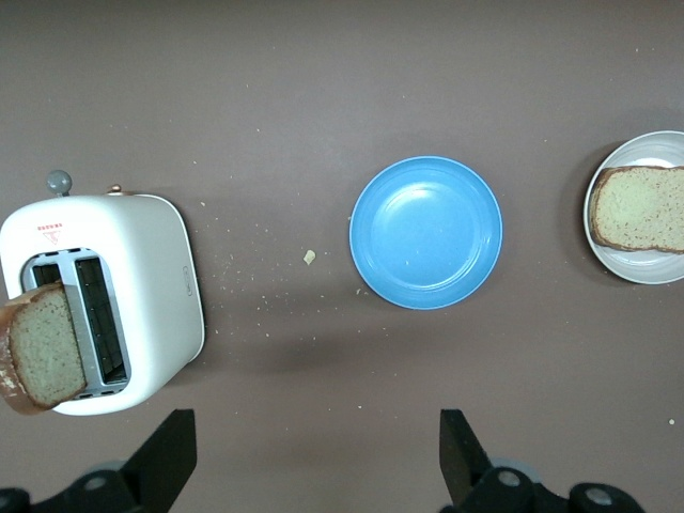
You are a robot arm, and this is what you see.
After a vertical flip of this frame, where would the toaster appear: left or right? Left.
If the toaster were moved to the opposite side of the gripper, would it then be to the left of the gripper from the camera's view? No.
